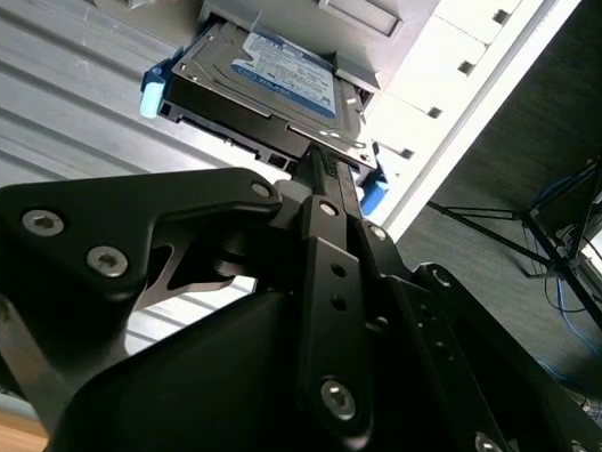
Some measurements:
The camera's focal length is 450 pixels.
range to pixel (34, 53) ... 12.9 inches
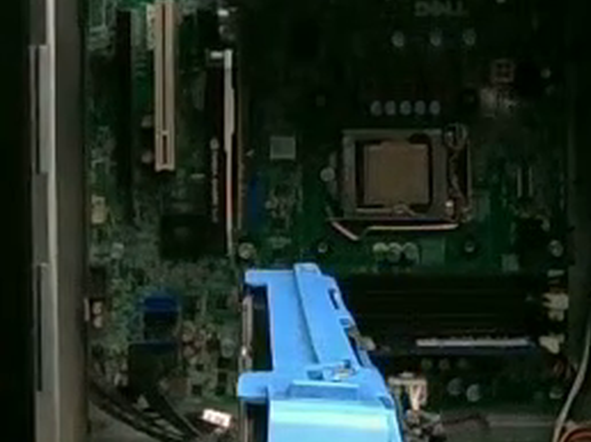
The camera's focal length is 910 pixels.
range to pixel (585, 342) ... 18.6 inches
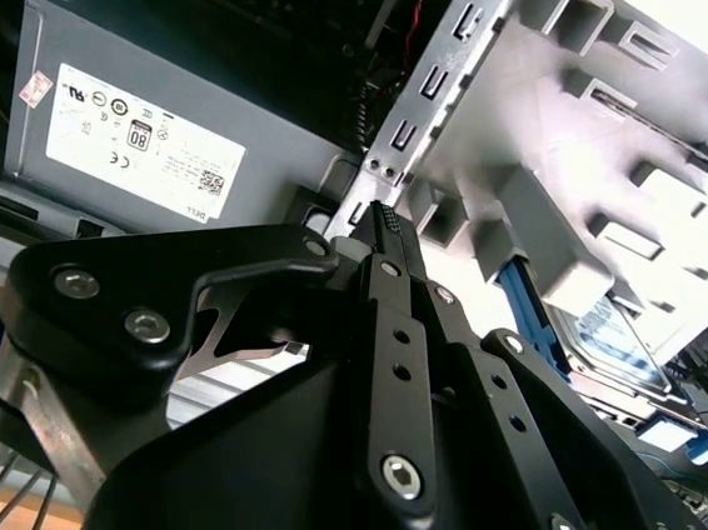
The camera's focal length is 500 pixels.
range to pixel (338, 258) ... 4.6 inches
